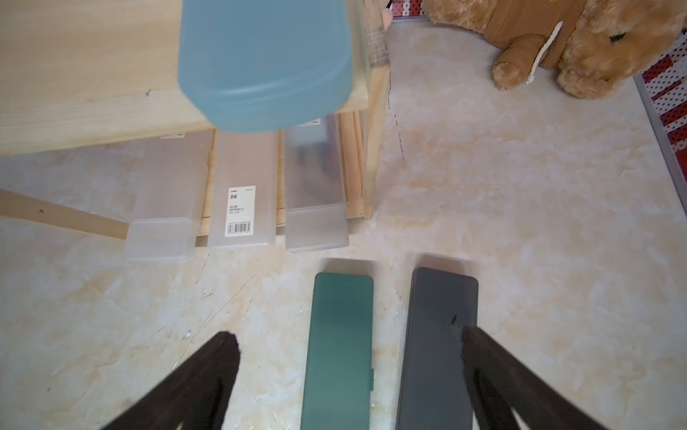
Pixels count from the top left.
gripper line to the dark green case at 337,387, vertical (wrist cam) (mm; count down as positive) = +174
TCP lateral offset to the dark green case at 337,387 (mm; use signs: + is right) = -9
